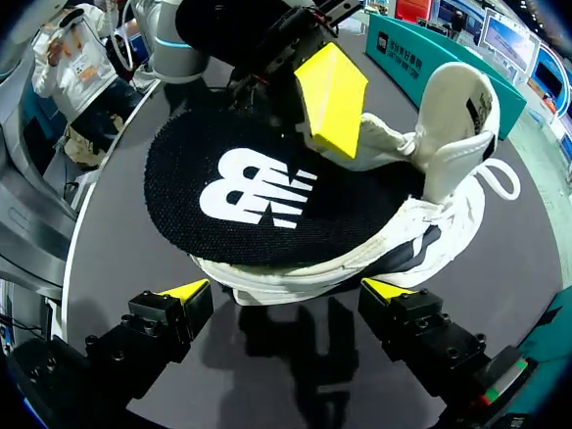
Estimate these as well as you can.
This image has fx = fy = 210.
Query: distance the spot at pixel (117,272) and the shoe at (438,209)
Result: Best guess: 12.7 inches.
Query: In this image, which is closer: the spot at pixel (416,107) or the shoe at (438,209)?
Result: The shoe at (438,209), it seems.
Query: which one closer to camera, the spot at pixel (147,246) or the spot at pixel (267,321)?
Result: The spot at pixel (267,321), it seems.
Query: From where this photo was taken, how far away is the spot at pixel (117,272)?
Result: That's 7.5 inches.
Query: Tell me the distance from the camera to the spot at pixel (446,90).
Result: The spot at pixel (446,90) sits about 2.6 inches away.
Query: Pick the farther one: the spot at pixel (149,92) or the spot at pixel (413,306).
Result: The spot at pixel (149,92).
